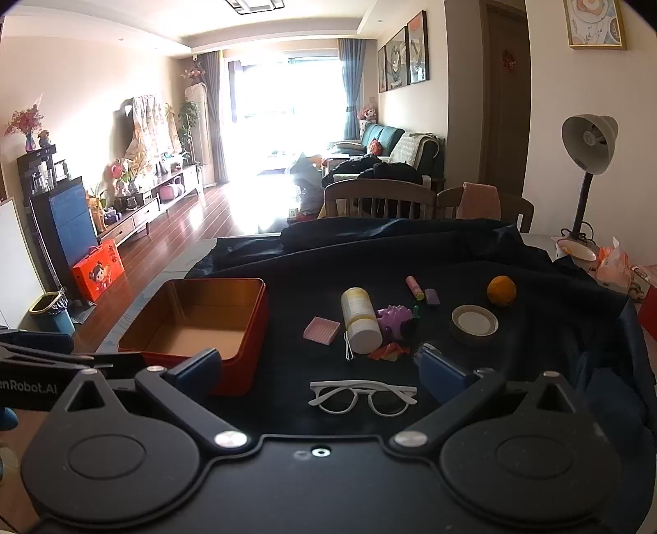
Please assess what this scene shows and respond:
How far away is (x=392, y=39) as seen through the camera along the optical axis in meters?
2.79

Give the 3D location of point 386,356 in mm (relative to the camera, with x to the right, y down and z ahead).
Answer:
(84, 101, 389)

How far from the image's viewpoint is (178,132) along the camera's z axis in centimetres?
382.9

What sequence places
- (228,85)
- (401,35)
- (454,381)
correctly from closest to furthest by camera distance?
(454,381), (401,35), (228,85)

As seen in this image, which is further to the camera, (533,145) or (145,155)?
(145,155)

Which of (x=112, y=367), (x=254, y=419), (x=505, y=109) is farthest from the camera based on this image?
(x=505, y=109)

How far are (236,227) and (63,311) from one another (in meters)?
1.96

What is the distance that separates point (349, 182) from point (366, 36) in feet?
13.24

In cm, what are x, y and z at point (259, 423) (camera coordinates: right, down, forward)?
(-7.2, 16.5, 32.0)

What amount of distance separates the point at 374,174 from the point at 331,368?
182.5cm

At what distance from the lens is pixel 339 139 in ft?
15.16

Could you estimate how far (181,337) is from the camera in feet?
1.50

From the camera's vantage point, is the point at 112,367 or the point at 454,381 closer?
the point at 454,381

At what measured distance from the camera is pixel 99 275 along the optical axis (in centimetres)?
193.8

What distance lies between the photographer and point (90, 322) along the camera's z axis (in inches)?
65.72

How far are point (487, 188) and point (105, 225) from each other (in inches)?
117.07

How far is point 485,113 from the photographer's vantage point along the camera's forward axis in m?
1.85

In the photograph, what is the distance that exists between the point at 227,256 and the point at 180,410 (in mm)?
621

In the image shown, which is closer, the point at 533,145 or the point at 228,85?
the point at 533,145

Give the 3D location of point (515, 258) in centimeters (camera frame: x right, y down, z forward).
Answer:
(40.0, -4.5, 54.3)

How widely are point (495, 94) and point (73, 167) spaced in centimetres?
364.7

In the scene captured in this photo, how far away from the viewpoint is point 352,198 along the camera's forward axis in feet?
4.04

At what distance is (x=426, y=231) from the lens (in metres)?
0.64
